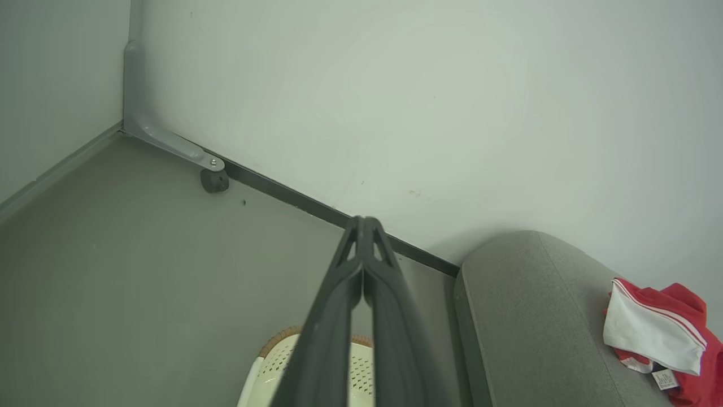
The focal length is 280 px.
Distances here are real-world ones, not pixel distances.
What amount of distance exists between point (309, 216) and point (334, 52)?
400mm

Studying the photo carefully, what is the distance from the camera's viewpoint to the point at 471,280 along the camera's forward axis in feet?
2.335

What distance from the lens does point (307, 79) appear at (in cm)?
52.3

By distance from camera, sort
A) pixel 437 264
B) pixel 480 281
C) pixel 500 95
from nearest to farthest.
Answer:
pixel 500 95 → pixel 480 281 → pixel 437 264

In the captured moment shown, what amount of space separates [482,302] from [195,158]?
73.6 centimetres

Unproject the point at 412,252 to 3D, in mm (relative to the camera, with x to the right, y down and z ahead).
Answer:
(152, 108, 823)

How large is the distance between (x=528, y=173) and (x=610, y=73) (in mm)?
230

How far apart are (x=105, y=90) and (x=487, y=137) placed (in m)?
0.730

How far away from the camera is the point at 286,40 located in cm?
48.1

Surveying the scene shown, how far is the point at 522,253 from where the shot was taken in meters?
0.631

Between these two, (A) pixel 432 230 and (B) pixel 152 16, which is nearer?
(B) pixel 152 16

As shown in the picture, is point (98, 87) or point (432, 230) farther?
point (432, 230)

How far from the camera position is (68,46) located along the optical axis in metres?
0.349

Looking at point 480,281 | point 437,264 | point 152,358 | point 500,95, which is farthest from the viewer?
point 437,264

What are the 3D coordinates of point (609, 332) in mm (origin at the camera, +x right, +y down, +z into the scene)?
(412, 191, 436)

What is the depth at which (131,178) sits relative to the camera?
21.57 inches

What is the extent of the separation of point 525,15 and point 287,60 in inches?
16.30

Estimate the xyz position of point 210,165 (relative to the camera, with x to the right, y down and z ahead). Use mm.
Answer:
(-339, -117, 605)

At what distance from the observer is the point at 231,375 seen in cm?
43.9

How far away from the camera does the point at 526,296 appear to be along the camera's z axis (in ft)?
1.864

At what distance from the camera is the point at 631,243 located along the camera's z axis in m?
0.727

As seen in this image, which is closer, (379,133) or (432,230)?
(379,133)

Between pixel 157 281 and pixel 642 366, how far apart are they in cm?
82.7
